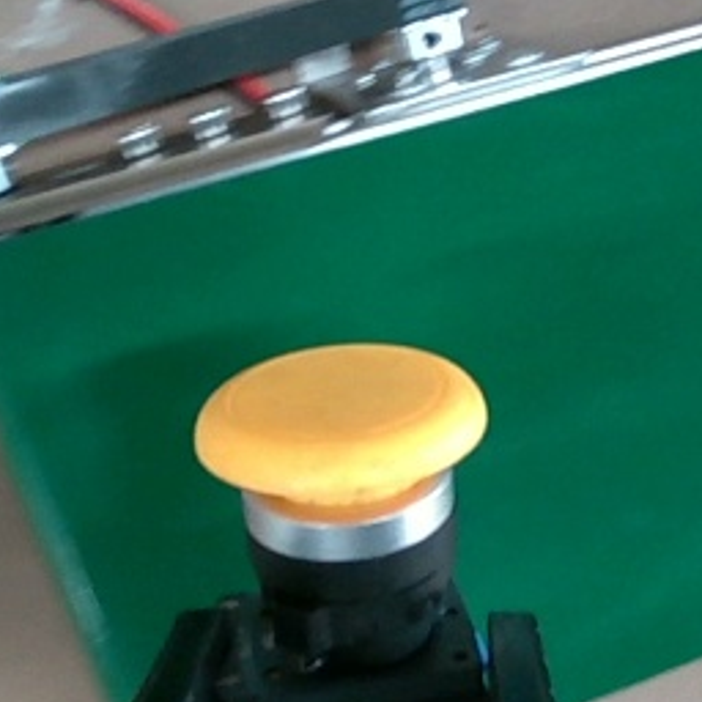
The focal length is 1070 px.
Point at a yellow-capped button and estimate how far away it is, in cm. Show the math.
Location: (335, 429)
Endpoints: (197, 453), (483, 401)
Size in pixels = √((483 - 197)² + (453 - 401)²) = 291 px
Physical size ≈ 4.0 cm
Depth = focal length · physical size / size in pixels = 1070 · 4.0 / 291 = 14.7 cm
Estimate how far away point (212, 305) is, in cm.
20.8
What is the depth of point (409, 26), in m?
0.23
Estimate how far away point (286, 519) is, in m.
0.14
